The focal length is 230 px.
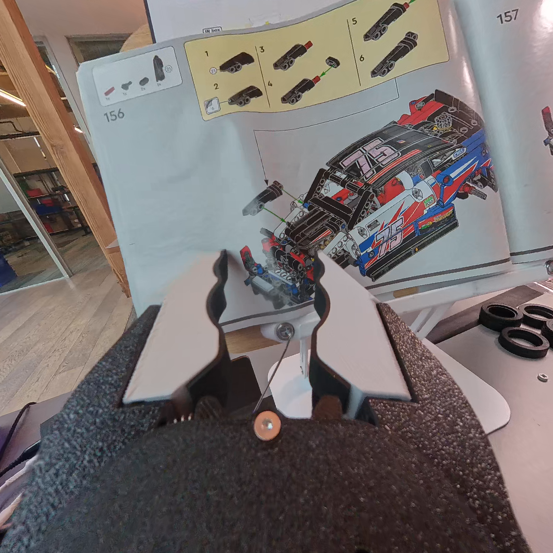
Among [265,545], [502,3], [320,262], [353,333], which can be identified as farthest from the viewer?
[502,3]

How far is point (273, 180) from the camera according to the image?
0.150m

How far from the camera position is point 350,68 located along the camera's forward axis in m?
0.150

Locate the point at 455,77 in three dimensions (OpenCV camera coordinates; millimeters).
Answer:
(113, -125, 146)

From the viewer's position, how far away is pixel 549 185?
0.154 meters

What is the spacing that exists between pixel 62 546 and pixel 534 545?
281 millimetres

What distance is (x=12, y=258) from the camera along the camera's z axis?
13.386ft

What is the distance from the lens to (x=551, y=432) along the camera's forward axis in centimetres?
21.2

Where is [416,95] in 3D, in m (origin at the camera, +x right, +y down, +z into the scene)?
(0.089, -0.115, 0.147)

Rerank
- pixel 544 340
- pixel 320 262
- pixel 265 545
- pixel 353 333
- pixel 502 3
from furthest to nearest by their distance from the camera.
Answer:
pixel 544 340 → pixel 502 3 → pixel 320 262 → pixel 353 333 → pixel 265 545

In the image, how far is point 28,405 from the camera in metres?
0.344

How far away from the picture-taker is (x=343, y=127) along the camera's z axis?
0.496 feet

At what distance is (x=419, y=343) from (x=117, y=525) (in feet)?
0.278

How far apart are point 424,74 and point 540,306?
38.0 centimetres

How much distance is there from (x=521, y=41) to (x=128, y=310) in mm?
2408

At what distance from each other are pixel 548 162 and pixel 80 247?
5721 millimetres

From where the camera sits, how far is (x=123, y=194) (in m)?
0.150

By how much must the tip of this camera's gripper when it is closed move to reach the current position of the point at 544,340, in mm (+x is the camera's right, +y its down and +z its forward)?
(327, 92, 130)

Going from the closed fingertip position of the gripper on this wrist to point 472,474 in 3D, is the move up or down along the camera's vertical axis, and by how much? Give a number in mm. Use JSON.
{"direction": "down", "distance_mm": 55}

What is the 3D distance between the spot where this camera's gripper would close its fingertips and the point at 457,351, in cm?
30.5

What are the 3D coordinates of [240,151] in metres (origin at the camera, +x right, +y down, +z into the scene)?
(-0.023, -0.080, 0.149)

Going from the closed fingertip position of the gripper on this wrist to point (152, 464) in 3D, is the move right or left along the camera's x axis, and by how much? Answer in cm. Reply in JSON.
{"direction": "left", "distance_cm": 2.4}

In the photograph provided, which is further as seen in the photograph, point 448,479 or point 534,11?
point 534,11

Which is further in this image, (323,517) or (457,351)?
(457,351)

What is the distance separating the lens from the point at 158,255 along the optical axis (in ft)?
0.490

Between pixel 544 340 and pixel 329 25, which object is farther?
pixel 544 340

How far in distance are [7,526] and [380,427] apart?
1.189ft
